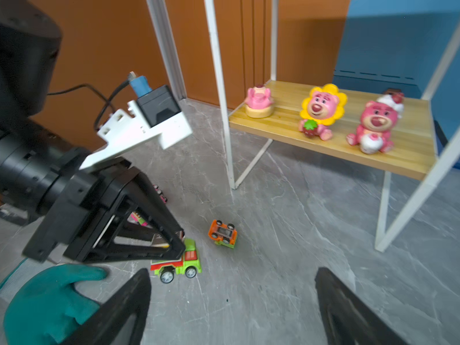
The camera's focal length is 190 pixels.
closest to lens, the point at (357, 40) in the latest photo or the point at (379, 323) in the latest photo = point at (379, 323) in the latest photo
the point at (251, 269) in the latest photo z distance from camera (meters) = 0.323
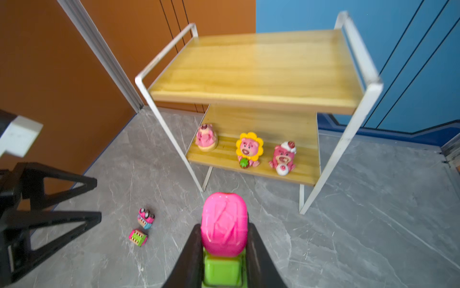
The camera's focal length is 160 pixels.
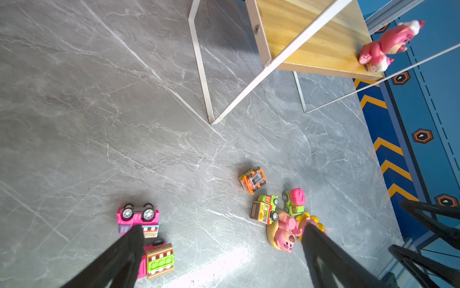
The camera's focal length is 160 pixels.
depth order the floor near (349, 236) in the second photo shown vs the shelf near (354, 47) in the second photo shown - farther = floor
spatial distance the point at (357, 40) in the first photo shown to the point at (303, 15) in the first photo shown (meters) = 0.136
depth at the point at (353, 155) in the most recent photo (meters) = 0.501
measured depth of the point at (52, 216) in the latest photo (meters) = 0.177
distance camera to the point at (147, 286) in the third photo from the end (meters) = 0.093
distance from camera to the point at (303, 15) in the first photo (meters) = 0.456
